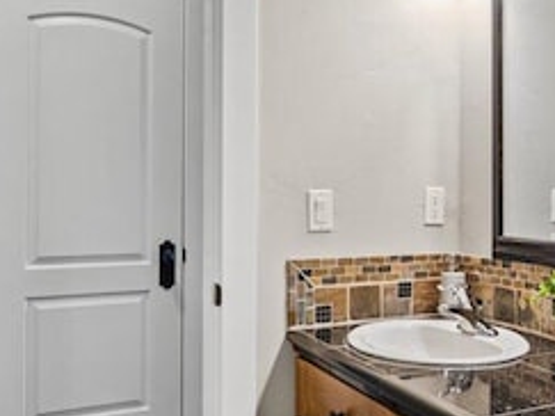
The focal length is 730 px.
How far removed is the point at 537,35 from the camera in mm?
1898

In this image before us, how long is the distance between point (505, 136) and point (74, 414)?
2.08m

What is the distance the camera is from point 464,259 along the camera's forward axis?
2.20m

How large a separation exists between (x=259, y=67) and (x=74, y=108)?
130cm

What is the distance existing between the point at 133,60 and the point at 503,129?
169 cm

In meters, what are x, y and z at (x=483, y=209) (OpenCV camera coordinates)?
(0.62, 0.00, 2.11)

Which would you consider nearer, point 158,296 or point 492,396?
point 492,396

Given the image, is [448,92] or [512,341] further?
[448,92]

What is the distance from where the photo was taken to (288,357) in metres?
2.05

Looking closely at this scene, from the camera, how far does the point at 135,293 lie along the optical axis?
3173 mm

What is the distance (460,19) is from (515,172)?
1.82 feet

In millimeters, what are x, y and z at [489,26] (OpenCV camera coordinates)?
(631, -540, 2073)

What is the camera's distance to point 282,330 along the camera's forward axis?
2.04m

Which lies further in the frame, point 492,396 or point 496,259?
point 496,259

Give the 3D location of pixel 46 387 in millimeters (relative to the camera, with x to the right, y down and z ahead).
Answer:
(-860, 697, 3069)

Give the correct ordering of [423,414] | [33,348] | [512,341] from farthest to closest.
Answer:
[33,348] → [512,341] → [423,414]

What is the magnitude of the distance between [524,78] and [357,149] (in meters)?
0.52

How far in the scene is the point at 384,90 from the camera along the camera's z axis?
7.01 ft

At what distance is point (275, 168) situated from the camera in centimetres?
202

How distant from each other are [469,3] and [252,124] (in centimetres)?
80

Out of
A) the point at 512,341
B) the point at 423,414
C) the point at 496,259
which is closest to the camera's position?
the point at 423,414

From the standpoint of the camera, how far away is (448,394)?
1.34 metres

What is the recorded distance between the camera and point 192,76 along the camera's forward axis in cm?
321
